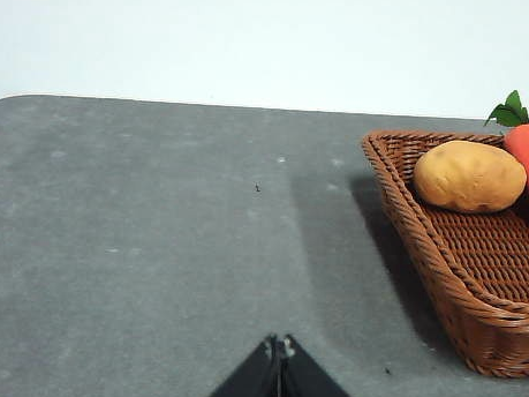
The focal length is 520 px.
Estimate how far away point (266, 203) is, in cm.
48.5
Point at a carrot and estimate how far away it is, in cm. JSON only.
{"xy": [528, 141], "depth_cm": 47.0}
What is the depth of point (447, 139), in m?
0.502
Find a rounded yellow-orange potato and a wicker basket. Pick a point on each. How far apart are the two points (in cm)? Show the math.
Rounded yellow-orange potato: pixel (467, 177), depth ≈ 44.1 cm
Wicker basket: pixel (522, 308), depth ≈ 26.0 cm
Gap across the image ≈ 9.7 cm
Depth gap = 44.1 − 26.0 = 18.1 cm
Total distance = √(gap across the image² + depth gap²) = √(9.7² + 18.1²) = 20.5 cm
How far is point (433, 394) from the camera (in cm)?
29.5
